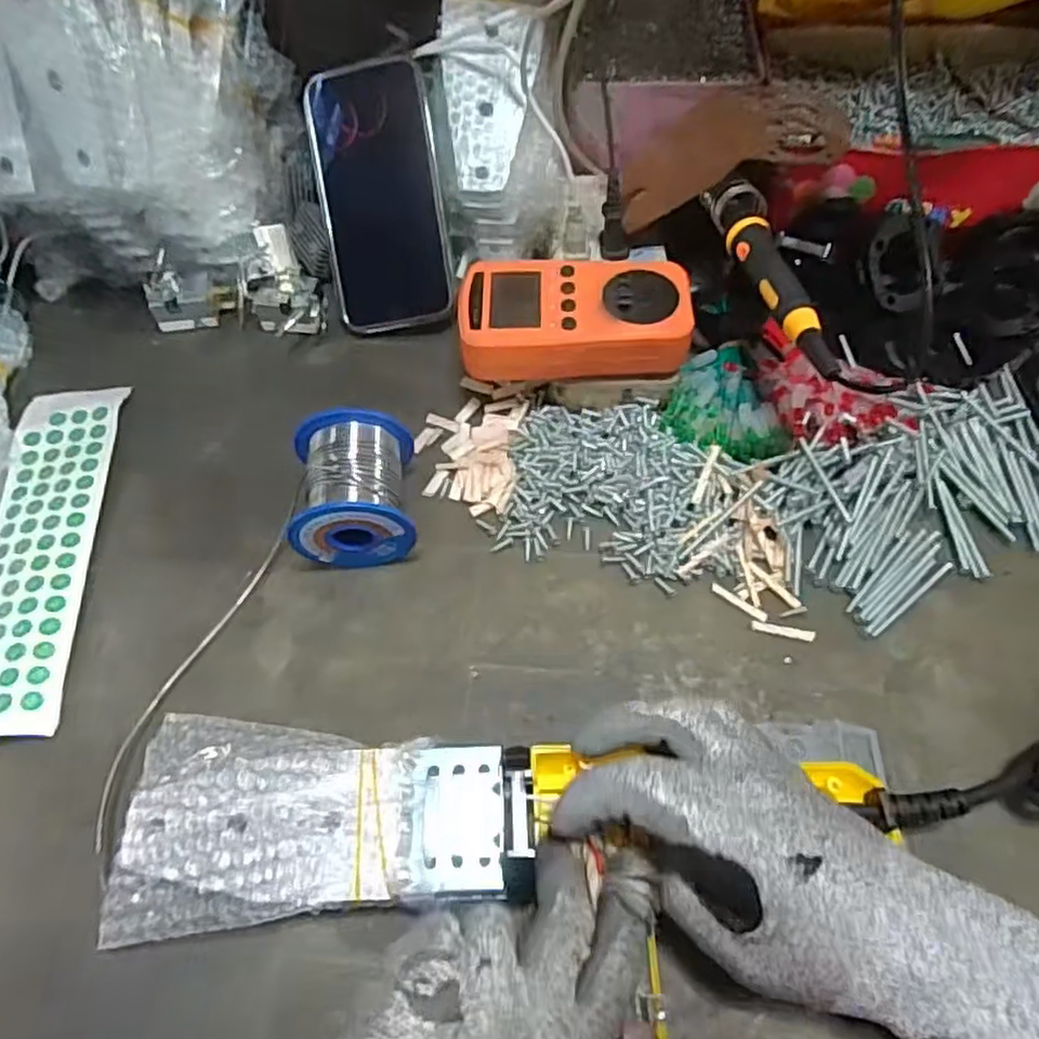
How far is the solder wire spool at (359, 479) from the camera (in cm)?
38.4
